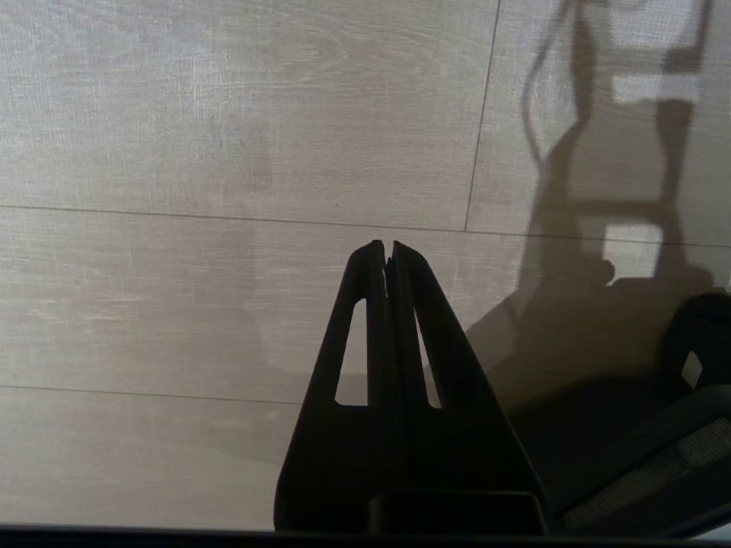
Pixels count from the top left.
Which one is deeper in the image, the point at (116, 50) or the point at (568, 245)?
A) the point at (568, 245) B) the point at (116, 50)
A) the point at (568, 245)
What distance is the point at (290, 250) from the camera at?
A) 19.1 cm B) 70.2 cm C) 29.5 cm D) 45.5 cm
D) 45.5 cm
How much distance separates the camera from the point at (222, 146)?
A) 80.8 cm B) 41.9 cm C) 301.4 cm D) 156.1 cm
B) 41.9 cm
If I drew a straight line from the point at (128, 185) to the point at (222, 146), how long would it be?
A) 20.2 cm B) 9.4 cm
B) 9.4 cm
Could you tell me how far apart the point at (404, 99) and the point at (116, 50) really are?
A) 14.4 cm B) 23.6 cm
B) 23.6 cm
